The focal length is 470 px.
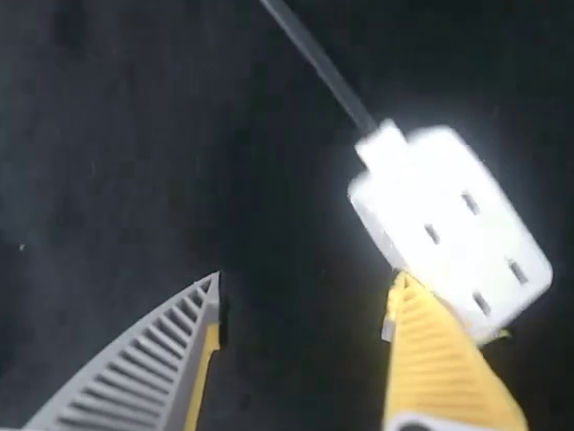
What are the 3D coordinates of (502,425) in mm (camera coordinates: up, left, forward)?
(-34, -35, 77)

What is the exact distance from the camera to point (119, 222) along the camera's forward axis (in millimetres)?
135

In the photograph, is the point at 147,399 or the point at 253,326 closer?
the point at 147,399

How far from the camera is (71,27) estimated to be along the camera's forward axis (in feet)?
0.420

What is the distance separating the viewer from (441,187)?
0.126 m

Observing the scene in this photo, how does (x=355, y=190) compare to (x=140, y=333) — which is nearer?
(x=140, y=333)

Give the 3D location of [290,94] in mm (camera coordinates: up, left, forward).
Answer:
(34, -1, 134)

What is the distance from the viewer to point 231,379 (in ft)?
0.464

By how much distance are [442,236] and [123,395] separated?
87mm

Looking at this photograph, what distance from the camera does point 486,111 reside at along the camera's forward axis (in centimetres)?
13.7

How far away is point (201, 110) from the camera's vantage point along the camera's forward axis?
133 millimetres

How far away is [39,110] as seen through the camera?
130 mm

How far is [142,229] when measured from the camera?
0.135m

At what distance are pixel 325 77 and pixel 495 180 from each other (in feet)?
0.190

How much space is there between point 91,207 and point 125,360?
2.26 inches

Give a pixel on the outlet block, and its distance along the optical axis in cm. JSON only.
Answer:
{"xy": [450, 232], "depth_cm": 12.6}
